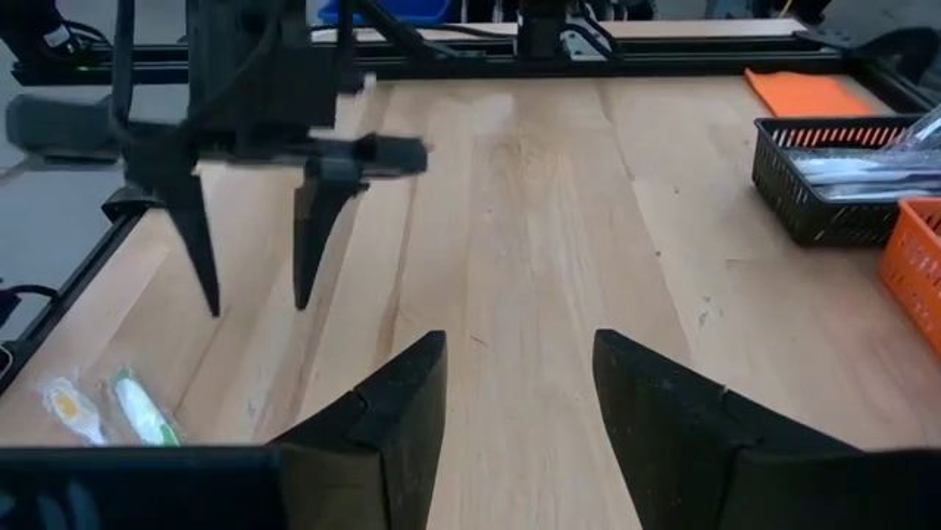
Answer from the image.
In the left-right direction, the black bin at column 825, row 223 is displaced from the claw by 24.0 cm right.
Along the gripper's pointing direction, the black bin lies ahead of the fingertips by 22.9 cm.
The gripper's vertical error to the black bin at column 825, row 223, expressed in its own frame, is 3.3 cm down.
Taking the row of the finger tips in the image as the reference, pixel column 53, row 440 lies below it.
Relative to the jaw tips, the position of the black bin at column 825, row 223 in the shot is higher.
